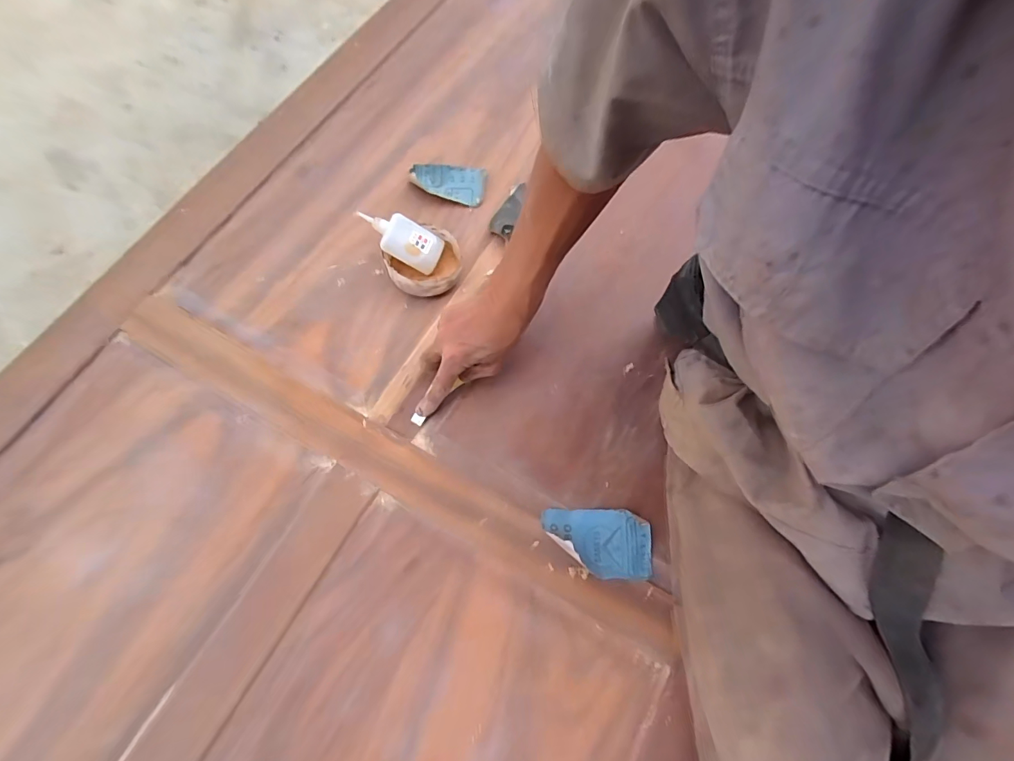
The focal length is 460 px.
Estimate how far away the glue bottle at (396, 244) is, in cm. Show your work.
Opposite edges: (356, 212), (439, 259)
True span ≈ 11.9 cm
Apparent span = √((439 − 356)² + (259 − 212)²) = 95 px
Depth = focal length × true span / apparent span = 460 × 11.9 / 95 = 57.6 cm
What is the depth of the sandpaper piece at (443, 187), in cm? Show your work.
Opposite edges: (408, 178), (485, 187)
True span ≈ 10.8 cm
Apparent span = √((485 − 408)² + (187 − 178)²) = 78 px
Depth = focal length × true span / apparent span = 460 × 10.8 / 78 = 63.7 cm
